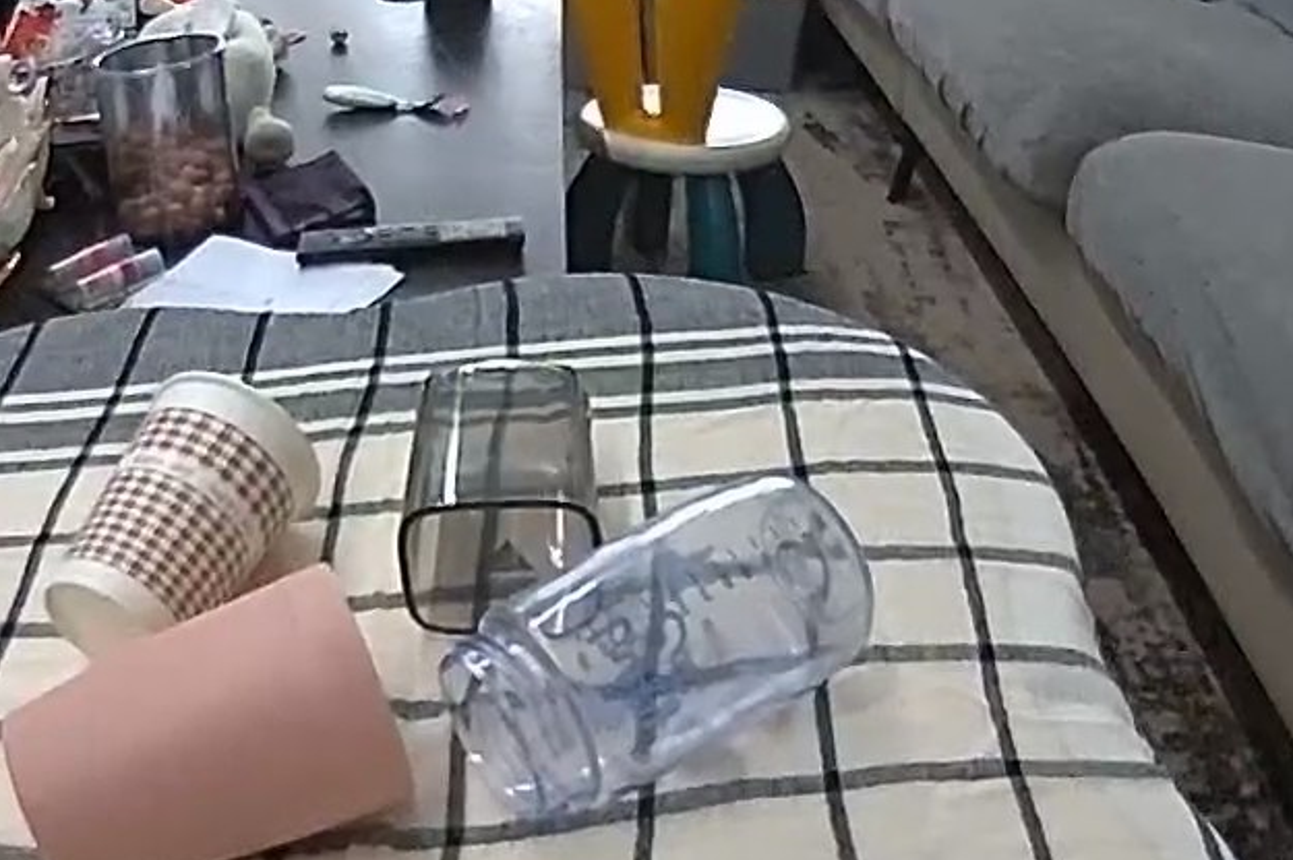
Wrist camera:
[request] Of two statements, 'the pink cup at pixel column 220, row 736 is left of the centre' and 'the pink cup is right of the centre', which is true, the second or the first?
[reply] The first.
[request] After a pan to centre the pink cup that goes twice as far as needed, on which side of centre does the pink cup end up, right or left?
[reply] Right.
